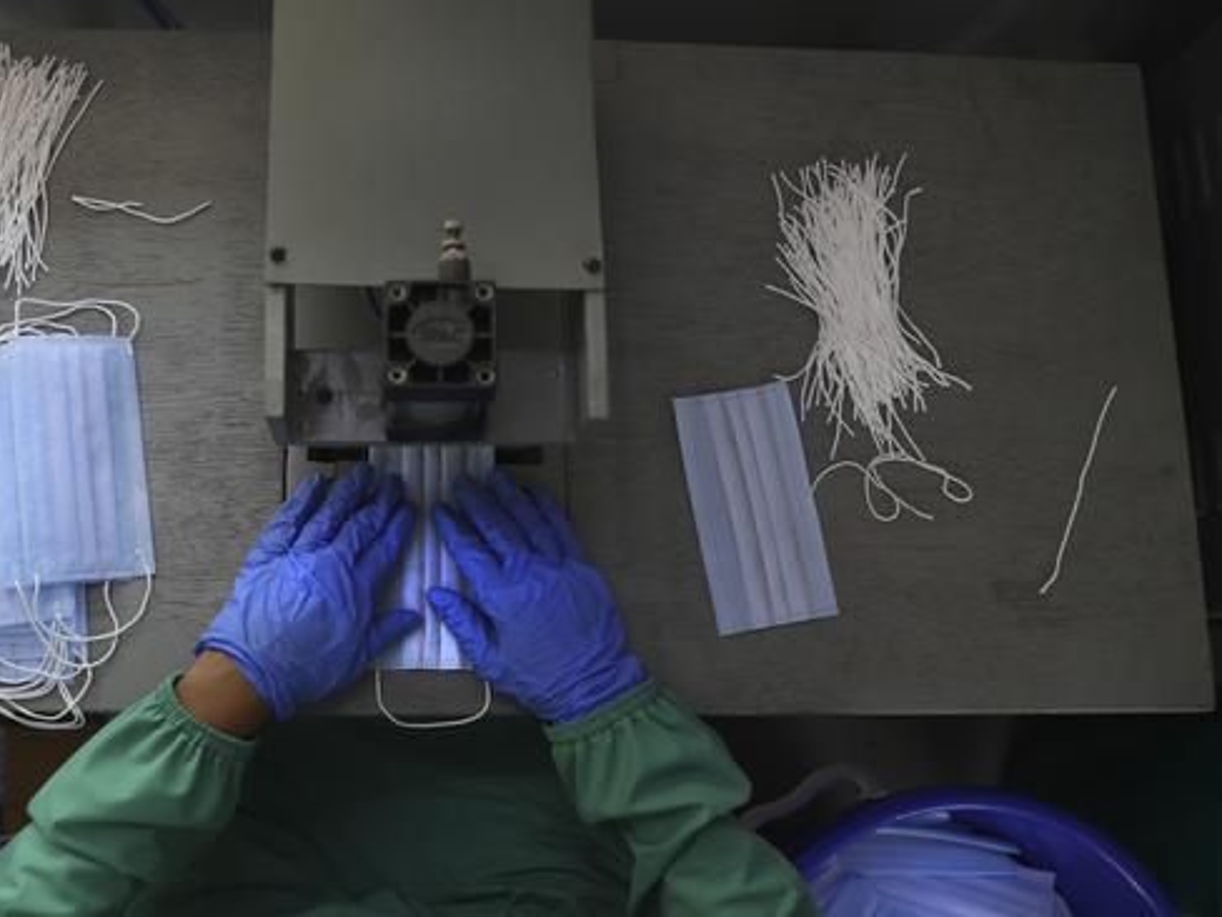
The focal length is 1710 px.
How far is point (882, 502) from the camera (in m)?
1.257
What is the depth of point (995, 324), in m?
1.293
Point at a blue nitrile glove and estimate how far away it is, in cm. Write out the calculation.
Pixel: (316, 590)
Opposite edges: (261, 697), (386, 477)
Apparent size = sqrt((386 - 261)^2 + (697 - 477)^2) = 253 px
True size ≈ 17.3 cm
Distance from the camera = focal length * true size / apparent size = 1710 * 17.3 / 253 = 116.9 cm
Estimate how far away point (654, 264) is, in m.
1.287
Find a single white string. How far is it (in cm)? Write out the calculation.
Pixel: (1078, 492)
Opposite edges: (1042, 595), (1113, 387)
Apparent size = sqrt((1113 - 1042)^2 + (595 - 387)^2) = 220 px
True size ≈ 16.2 cm
Distance from the camera = focal length * true size / apparent size = 1710 * 16.2 / 220 = 125.9 cm
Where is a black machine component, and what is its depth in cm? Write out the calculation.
Pixel: (439, 349)
Opposite edges: (429, 439), (454, 221)
Apparent size = sqrt((454 - 429)^2 + (439 - 221)^2) = 219 px
True size ≈ 13.8 cm
Distance from the camera = focal length * true size / apparent size = 1710 * 13.8 / 219 = 107.8 cm
